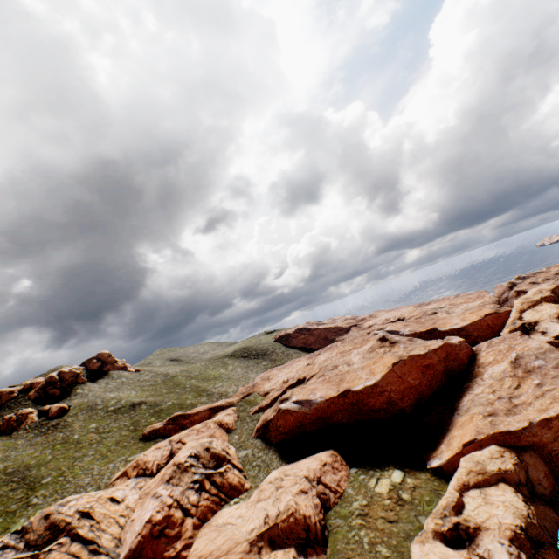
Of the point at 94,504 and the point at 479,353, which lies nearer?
the point at 94,504

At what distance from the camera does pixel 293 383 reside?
188 feet

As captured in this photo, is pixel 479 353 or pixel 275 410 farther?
pixel 479 353

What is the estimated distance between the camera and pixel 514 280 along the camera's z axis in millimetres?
77125

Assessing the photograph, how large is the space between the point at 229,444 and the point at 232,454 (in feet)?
15.3

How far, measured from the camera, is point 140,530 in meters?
27.9

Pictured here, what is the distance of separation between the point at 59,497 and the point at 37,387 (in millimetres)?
39999

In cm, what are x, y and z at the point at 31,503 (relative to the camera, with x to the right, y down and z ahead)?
(-3406, 3071, 3831)

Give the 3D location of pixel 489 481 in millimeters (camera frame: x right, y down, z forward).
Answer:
(20668, 19895, 27500)

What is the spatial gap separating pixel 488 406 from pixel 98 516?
49108 mm

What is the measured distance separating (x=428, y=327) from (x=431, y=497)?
46.6 m

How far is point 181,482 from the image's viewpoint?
33562 millimetres

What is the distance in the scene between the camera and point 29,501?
38656 millimetres

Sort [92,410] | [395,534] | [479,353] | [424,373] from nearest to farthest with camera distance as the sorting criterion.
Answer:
[395,534]
[424,373]
[479,353]
[92,410]

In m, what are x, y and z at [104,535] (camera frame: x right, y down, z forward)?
(-18.44, 27.00, 29.44)

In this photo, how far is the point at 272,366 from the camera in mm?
77812

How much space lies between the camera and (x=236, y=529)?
93.0 ft

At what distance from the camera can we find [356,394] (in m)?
44.1

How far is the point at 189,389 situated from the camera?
229 ft

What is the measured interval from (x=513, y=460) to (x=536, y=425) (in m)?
4.58

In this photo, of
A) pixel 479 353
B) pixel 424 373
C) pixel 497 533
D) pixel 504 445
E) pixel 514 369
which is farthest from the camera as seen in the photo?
pixel 479 353

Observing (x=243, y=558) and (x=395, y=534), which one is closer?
(x=243, y=558)

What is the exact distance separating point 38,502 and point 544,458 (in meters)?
62.5
